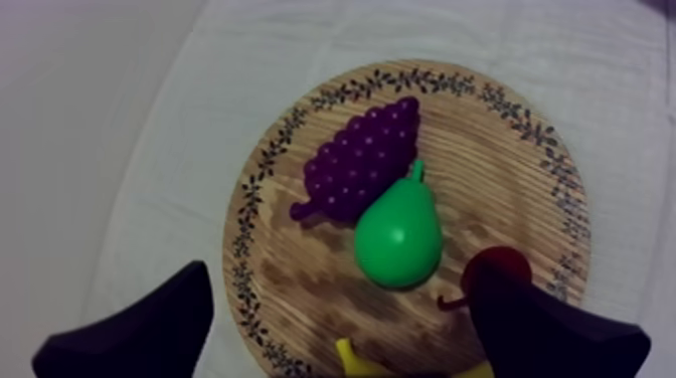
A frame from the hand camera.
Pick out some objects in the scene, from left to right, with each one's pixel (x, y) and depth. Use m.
- purple toy grape bunch: [375, 149]; 0.303 m
- green toy pear: [398, 238]; 0.266 m
- round wooden plate: [499, 173]; 0.306 m

